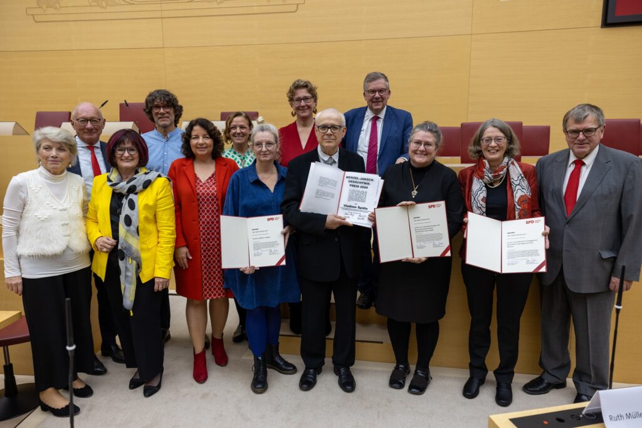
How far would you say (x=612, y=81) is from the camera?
5074 millimetres

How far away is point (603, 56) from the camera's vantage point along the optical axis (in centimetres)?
506

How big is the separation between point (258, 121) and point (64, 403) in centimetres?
203

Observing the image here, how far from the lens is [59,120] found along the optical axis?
497 centimetres

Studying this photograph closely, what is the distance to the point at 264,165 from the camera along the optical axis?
2346 millimetres

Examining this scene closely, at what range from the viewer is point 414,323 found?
2541 mm

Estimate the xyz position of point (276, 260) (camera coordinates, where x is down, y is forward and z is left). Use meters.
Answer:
(0.26, 2.24, 0.25)

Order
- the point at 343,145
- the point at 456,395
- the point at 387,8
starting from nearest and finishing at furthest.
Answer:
the point at 456,395, the point at 343,145, the point at 387,8

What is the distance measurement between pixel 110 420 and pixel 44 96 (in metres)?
6.12

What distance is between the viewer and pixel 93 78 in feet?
20.6

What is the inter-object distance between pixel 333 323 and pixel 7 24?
23.4 ft

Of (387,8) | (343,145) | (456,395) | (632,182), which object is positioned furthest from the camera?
(387,8)

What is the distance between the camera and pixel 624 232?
2.05 m

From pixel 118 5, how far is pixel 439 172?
6.10 meters

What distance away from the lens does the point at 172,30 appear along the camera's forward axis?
19.7ft

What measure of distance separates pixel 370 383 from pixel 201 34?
551cm

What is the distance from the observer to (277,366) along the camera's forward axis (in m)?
2.64

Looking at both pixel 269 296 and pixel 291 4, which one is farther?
pixel 291 4

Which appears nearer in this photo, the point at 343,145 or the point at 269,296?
the point at 269,296

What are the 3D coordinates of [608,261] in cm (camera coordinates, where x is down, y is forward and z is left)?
(25, 210, -151)

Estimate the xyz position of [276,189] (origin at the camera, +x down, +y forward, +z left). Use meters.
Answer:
(-0.15, 2.37, 0.27)

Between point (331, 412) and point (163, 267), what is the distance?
1.25 m

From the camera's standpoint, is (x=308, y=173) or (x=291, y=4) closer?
(x=308, y=173)
